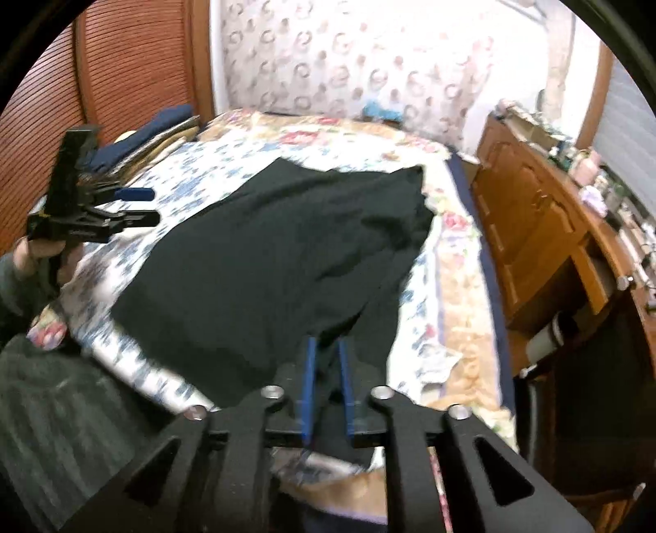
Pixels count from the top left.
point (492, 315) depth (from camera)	54.6cm.
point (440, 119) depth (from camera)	157.2cm.
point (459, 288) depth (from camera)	58.7cm.
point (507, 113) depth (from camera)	113.1cm.
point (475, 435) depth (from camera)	5.3cm.
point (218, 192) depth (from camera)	35.4cm.
